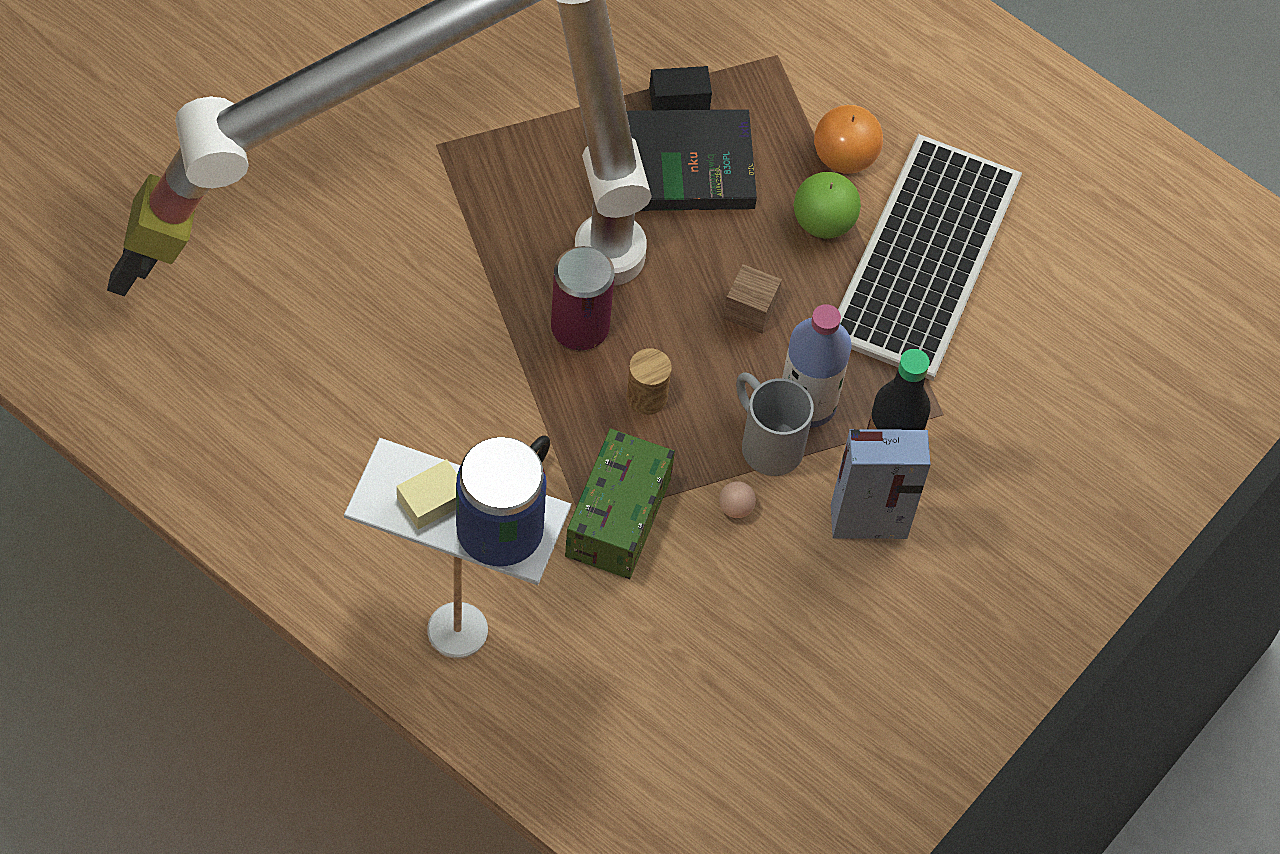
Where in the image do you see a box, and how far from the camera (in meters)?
[680,88], 3.316 meters

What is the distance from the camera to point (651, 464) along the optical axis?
9.986 ft

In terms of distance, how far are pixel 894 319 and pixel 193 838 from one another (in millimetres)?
1287

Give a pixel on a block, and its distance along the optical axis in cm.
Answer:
(429, 494), 273.9 cm

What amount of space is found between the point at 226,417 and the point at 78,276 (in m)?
0.249

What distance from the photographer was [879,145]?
3279 millimetres

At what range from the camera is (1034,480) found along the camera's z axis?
3.139m

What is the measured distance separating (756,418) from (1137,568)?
449 mm

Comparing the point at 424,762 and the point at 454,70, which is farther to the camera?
the point at 424,762

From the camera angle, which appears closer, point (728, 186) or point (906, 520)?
point (906, 520)

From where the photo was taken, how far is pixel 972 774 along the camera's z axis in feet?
9.736

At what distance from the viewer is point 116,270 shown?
3.028 meters

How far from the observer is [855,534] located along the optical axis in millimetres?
3083

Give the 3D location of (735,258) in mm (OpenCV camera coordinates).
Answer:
(109, -193, 3254)

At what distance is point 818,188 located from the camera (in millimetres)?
3224

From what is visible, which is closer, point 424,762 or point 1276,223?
point 1276,223

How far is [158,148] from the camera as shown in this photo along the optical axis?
10.770ft

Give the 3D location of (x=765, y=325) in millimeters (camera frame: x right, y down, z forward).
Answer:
(141, -114, 3207)

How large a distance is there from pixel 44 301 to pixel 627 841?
2.958 feet
